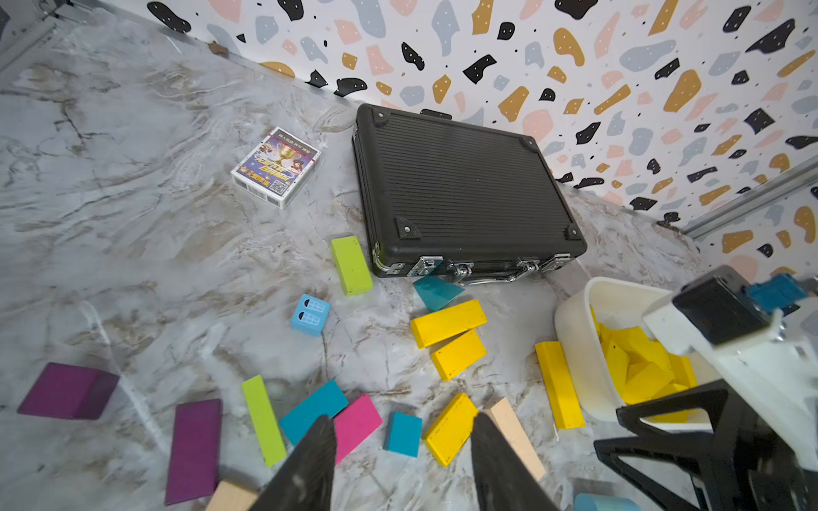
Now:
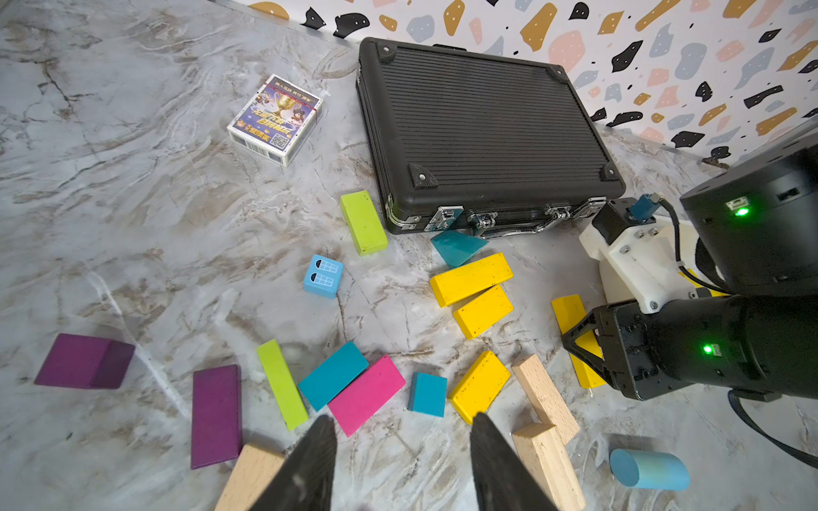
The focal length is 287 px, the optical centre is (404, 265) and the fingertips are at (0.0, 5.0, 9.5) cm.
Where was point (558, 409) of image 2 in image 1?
[526, 451]
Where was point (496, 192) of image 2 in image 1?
[473, 245]
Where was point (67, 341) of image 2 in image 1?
[55, 370]
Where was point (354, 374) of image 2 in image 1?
[334, 412]
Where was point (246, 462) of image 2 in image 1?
[221, 498]
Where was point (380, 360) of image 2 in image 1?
[359, 398]
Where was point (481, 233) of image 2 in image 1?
[459, 281]
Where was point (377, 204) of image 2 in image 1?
[364, 248]
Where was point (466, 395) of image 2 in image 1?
[439, 436]
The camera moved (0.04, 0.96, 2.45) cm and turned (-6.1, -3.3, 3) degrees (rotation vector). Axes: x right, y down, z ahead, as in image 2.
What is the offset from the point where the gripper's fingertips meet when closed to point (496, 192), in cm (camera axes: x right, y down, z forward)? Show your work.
Same point in image 1: (473, 245)
Lens distortion: small, but non-square pixels can throw off triangulation
Depth ≈ 28.5 cm
Right of the camera ≈ 9.2 cm
Down from the camera ≈ -6.8 cm
From the fingertips = (right, down, depth) - fingertips = (9.2, -6.8, 28.5) - (0.0, 5.0, 9.5) = (9.2, -11.8, 19.0) cm
Between the fingers? no
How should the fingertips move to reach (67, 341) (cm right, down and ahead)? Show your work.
Same point in image 1: (55, 370)
Lens distortion: small
With the camera's turn undone = (55, 370) rotated by (6.1, 3.3, -3) degrees = (108, 347)
Parallax in x = 108 - 67 = 41 px
Pixels from centre = 108 - 404 = -296 px
Depth = (focal length · move right - pixels from centre · move ahead) / parallax = (287 · 0.04 - (-296) · 2.45) / 41 = (11.48 - (-725.2)) / 41 = 736.68 / 41 = 18.0 cm
Right of the camera ≈ -21.3 cm
Down from the camera ≈ 4.4 cm
From the fingertips = (right, down, depth) - fingertips = (-21.3, 4.4, 18.0) - (0.0, 5.0, 9.5) = (-21.3, -0.6, 8.5) cm
Between the fingers? no
